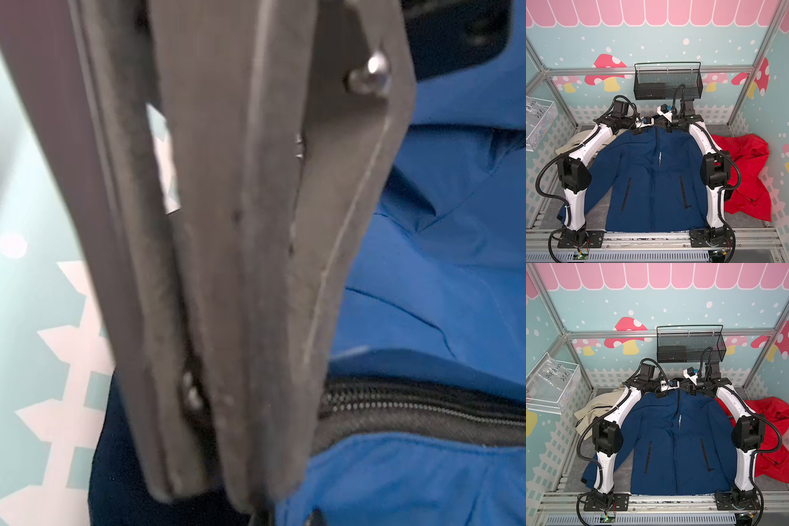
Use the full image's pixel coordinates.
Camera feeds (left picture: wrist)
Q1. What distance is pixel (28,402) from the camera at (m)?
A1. Close to 0.363 m.

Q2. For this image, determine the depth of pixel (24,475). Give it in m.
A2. About 0.347 m.

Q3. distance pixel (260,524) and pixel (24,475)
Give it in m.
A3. Roughly 0.334 m in a straight line.

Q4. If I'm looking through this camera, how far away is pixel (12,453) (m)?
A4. 0.345 m.

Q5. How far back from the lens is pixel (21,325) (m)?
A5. The camera is 0.374 m from pixel (21,325).

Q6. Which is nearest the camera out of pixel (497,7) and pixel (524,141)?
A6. Pixel (497,7) is in front.

